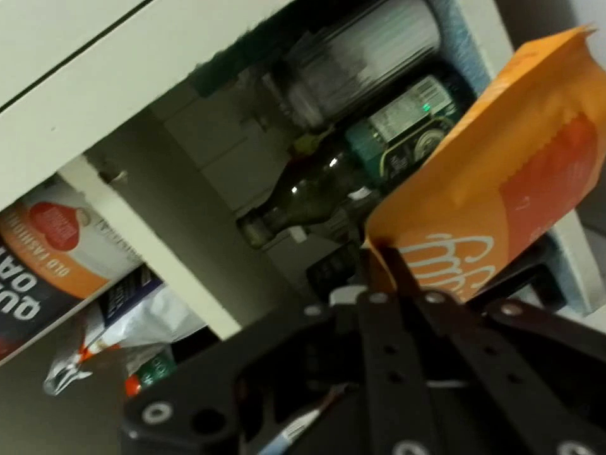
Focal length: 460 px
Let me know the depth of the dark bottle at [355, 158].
about 413 millimetres
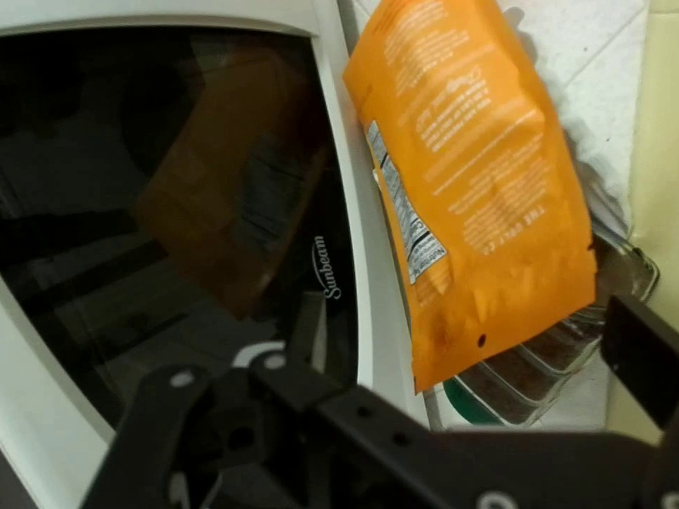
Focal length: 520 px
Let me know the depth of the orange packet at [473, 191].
about 219 millimetres
